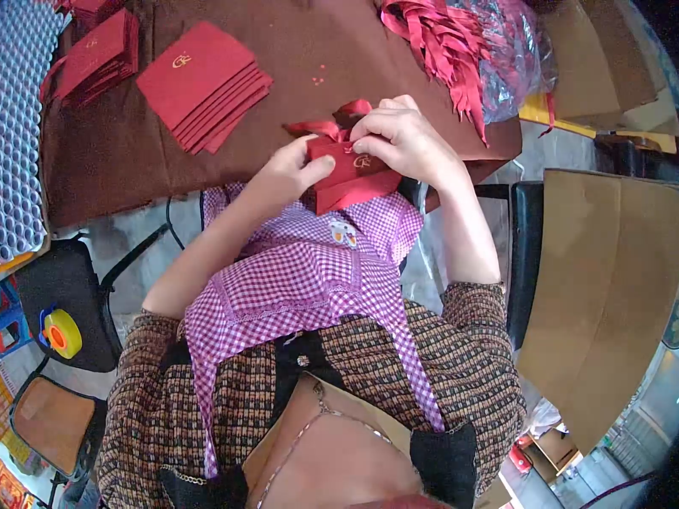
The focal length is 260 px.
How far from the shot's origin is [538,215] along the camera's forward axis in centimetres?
49.6

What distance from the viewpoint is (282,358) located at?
19.2 centimetres

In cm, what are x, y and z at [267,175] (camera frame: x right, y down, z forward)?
(-7.7, -8.5, 26.4)

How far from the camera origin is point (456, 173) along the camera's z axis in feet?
0.821

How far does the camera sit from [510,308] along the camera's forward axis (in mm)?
587

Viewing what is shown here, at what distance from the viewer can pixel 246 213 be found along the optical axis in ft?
0.867

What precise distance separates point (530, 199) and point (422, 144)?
458 mm

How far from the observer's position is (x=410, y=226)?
437mm

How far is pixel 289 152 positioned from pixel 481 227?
0.247 metres

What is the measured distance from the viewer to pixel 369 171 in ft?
1.154

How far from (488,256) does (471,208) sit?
0.076 metres

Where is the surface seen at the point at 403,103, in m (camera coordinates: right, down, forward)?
(0.076, -0.171, 0.258)

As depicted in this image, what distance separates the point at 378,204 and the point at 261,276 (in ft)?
0.799

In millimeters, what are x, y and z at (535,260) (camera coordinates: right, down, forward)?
(502, 17, 528)

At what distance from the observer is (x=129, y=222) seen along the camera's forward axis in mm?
745

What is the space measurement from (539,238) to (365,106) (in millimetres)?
536

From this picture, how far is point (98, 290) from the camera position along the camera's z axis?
1.345 feet
